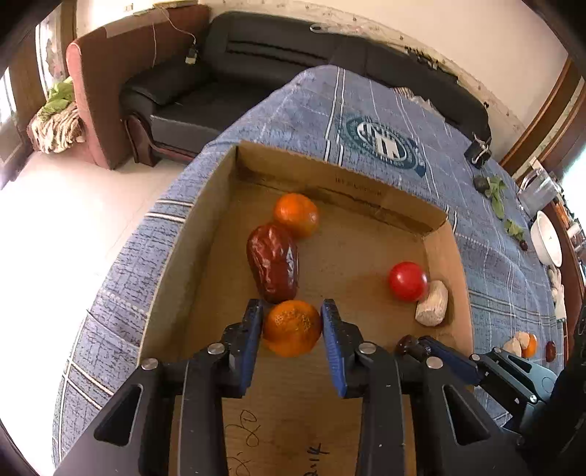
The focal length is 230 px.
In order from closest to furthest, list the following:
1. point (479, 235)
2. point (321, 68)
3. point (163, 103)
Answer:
1. point (479, 235)
2. point (321, 68)
3. point (163, 103)

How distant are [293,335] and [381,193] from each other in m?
0.135

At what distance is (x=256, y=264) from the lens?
127 mm

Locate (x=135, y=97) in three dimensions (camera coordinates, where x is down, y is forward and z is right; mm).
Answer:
(-746, 732, -783)

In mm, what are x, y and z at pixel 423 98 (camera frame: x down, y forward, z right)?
(-802, 865, 711)

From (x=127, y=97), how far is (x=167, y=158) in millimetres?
451

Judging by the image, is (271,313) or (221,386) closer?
(221,386)

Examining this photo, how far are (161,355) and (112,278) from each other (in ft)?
0.250

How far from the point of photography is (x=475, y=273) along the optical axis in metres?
0.207

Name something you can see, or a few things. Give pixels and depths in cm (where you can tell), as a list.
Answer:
- orange (292, 328): 10.4 cm
- shallow cardboard box (366, 190): 17.6 cm
- white bowl (546, 238)
- black sofa (256, 66): 93.8 cm
- brown armchair (110, 92)
- wrinkled red date (273, 267): 12.4 cm

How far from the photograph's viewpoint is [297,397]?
11.2 centimetres

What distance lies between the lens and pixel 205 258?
0.138 m

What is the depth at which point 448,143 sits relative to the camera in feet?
1.254

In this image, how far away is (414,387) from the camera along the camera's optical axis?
0.200 feet

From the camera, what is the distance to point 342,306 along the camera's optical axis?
0.147 metres

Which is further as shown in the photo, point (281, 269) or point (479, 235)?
point (479, 235)

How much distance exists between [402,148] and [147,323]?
0.370m

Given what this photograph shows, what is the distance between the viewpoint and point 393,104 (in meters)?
0.399
